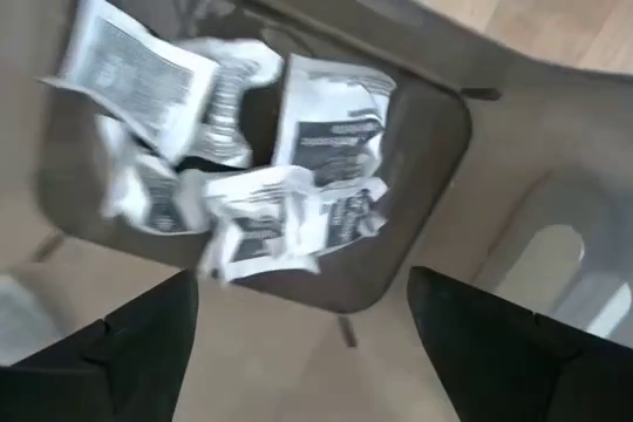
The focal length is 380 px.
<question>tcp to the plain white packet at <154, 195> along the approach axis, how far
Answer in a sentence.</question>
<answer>To be level with the plain white packet at <154, 195>, the gripper must still advance 1.8 in.</answer>
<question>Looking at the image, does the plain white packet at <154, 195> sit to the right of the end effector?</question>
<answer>no</answer>
